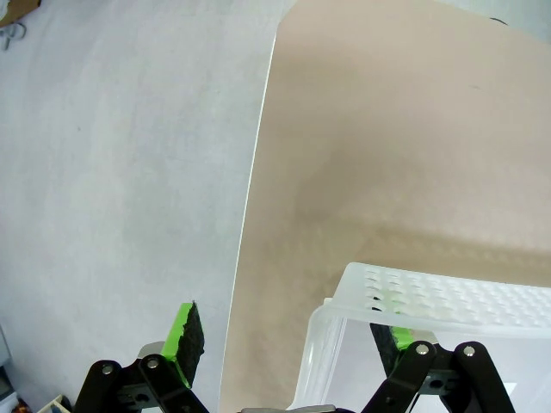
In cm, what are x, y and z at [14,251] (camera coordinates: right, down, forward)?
(-198.5, 31.2, 175.9)

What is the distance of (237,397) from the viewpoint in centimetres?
22.6

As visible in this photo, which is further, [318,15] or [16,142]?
[16,142]

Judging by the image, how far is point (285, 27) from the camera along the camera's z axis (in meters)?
0.160

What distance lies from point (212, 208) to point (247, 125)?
35.2 centimetres

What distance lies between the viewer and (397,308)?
0.113 m

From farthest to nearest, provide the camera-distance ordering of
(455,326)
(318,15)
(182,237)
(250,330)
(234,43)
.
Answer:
(182,237) > (234,43) > (250,330) > (318,15) > (455,326)

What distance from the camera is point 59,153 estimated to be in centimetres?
140.1

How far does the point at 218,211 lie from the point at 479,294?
1.114m

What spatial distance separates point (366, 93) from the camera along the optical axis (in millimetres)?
156

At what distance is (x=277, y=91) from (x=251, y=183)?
56 millimetres

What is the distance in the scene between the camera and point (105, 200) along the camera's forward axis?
1354 millimetres

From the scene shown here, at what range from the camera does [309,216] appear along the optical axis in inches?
7.05

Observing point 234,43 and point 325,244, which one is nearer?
point 325,244

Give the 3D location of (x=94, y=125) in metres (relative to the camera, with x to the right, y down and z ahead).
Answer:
(-0.871, -0.412, 1.289)

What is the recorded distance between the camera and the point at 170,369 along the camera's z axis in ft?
0.292

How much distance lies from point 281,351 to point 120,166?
1.325 metres

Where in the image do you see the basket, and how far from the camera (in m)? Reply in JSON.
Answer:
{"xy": [448, 297], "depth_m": 0.126}
